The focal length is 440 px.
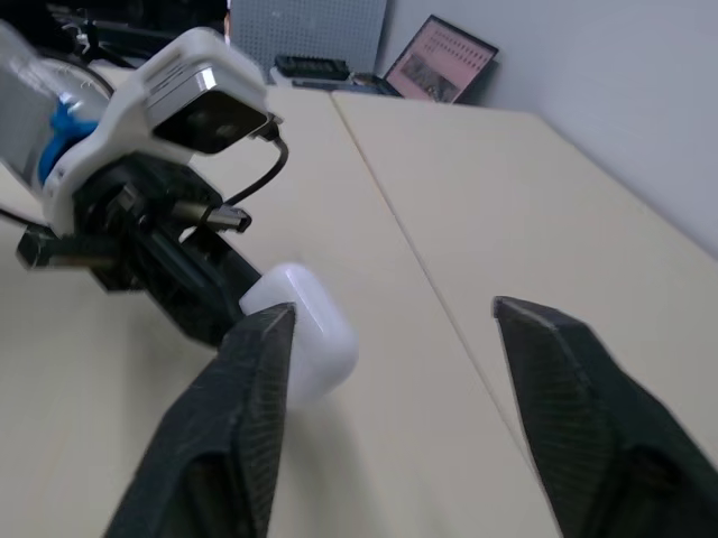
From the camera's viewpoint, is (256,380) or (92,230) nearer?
(256,380)

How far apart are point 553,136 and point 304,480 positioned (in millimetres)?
709

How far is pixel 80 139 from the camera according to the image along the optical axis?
0.196 meters

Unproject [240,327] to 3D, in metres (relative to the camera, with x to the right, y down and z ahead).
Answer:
(-0.023, 0.011, 0.083)

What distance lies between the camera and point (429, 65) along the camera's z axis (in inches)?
38.38

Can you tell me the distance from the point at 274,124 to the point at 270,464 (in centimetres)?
15.7

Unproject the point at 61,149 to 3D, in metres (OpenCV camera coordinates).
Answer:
(-0.134, -0.053, 0.193)

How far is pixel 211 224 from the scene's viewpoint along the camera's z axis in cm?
19.7

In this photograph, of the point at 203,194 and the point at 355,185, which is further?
the point at 355,185

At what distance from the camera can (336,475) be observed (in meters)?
0.241

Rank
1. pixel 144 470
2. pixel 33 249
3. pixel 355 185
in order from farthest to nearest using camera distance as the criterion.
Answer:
pixel 355 185 → pixel 33 249 → pixel 144 470

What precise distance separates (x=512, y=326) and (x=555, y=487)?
32mm

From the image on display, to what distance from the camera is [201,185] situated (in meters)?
0.189

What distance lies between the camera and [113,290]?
18.8 cm

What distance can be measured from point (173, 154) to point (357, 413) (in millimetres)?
182

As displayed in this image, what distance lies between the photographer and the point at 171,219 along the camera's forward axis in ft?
0.581

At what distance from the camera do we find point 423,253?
419 mm

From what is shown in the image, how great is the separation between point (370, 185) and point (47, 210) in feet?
1.155

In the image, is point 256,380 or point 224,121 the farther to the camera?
point 224,121

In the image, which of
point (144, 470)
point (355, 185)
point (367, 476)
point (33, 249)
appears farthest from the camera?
point (355, 185)

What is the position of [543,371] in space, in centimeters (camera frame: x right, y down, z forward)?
(3.3, 1.9, 7.9)

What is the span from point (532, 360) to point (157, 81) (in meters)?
0.165

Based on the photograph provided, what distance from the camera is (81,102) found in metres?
0.202
